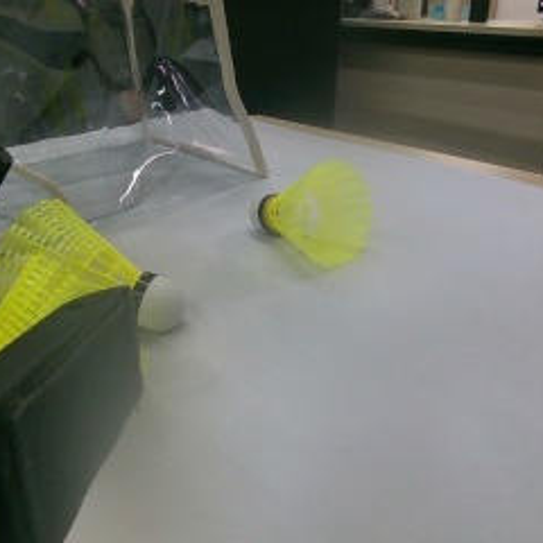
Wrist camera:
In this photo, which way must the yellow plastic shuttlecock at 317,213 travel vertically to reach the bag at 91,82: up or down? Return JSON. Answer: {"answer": "up"}
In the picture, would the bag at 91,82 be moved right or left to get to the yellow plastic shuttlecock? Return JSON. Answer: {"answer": "right"}
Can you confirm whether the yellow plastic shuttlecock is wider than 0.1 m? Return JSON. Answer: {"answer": false}
